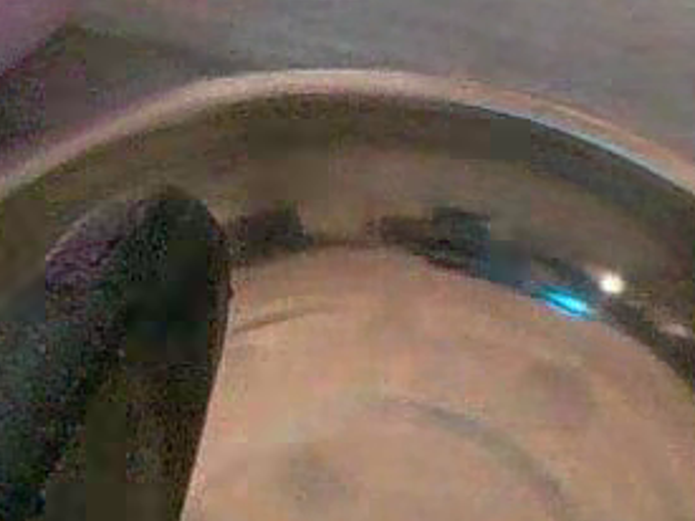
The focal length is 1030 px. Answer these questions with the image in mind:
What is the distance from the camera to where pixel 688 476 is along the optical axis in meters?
0.146

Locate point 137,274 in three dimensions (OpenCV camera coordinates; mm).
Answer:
(-16, 1, 81)

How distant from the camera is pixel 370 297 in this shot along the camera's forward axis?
6.20 inches

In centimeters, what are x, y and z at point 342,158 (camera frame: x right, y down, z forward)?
(-0.1, -1.6, 15.5)

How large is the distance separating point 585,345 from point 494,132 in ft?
0.117

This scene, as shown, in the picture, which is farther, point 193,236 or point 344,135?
point 344,135

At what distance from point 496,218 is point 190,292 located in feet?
0.260

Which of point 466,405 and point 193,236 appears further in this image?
point 466,405

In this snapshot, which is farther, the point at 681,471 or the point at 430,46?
the point at 430,46

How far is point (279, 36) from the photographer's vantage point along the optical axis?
0.638 feet

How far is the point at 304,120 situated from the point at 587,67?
0.249 feet

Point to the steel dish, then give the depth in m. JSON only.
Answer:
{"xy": [476, 426], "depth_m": 0.149}

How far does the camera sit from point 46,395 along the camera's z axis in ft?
0.222

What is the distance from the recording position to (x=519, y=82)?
195mm

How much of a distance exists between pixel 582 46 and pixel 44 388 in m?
0.162

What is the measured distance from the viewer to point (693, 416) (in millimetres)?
151

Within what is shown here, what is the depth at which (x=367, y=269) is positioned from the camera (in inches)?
6.26

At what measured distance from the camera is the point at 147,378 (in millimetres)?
79
